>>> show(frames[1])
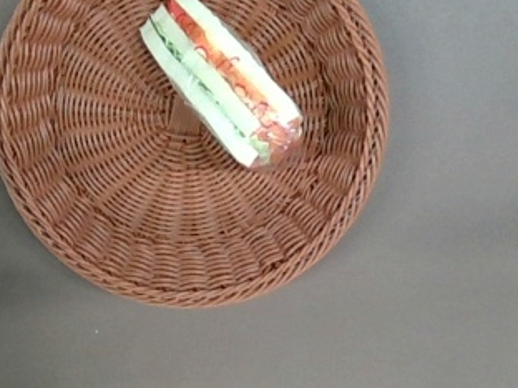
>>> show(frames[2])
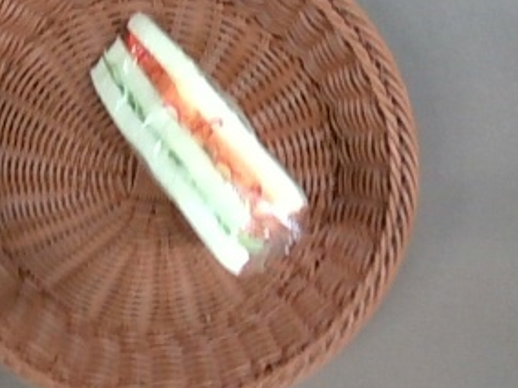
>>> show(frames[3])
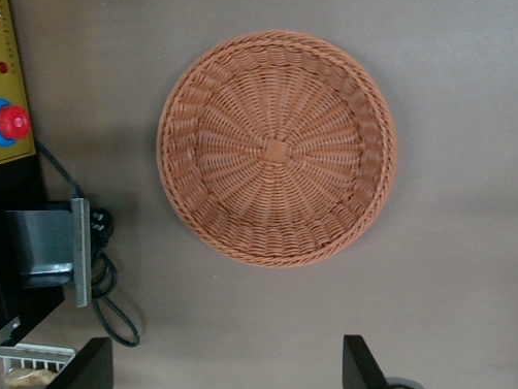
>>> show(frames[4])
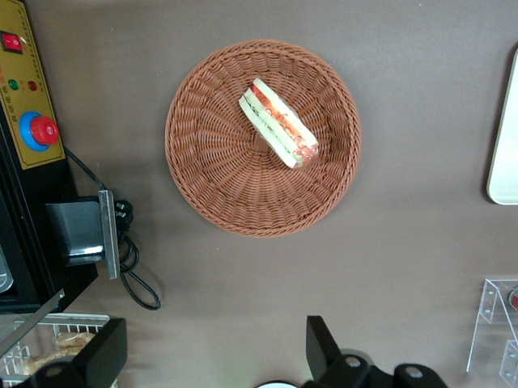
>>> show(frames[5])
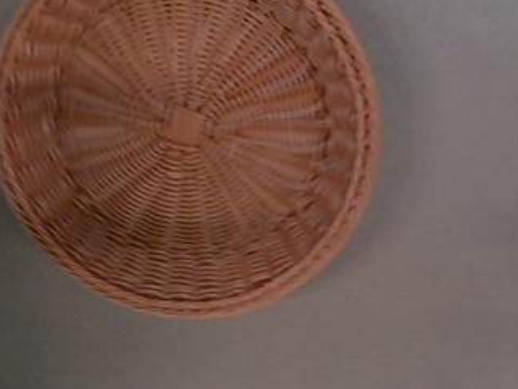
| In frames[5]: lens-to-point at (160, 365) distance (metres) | 0.58 |
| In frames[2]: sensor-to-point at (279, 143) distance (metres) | 0.44 |
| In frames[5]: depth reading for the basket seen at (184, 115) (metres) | 0.49 |
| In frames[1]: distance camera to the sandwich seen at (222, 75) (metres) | 0.43 |
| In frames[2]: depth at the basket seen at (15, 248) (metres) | 0.44 |
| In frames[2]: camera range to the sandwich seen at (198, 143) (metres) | 0.35 |
